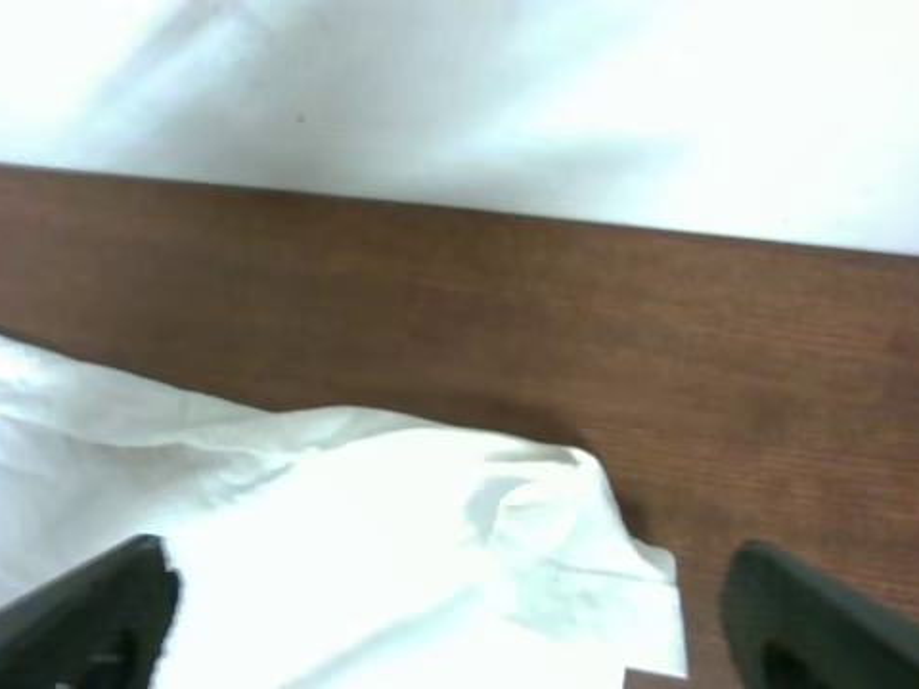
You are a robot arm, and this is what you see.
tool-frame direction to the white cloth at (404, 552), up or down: down
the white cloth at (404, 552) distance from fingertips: 13 cm
